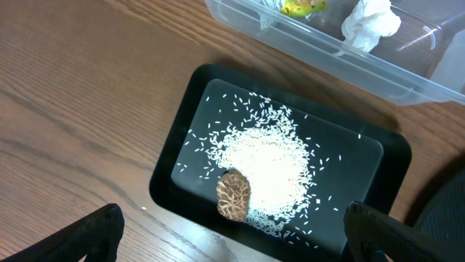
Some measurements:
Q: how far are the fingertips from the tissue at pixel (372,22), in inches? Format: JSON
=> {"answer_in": 11.5}
